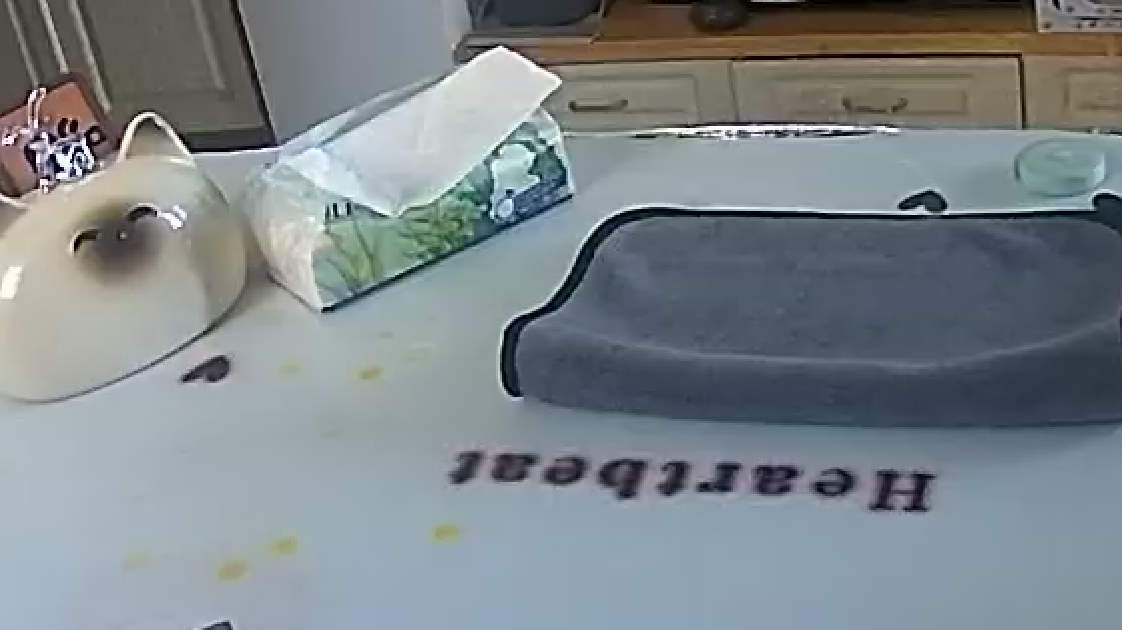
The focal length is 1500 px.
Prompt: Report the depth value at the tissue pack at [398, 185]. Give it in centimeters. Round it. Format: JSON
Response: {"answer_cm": 81}

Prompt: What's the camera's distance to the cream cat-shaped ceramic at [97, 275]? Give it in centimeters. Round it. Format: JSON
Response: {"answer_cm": 77}

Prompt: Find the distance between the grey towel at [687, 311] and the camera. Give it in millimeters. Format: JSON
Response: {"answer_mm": 739}

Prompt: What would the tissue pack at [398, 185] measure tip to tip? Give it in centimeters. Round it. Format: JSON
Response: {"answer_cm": 18}

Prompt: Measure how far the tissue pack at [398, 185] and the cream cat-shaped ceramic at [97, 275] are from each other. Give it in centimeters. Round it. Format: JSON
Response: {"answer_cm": 17}

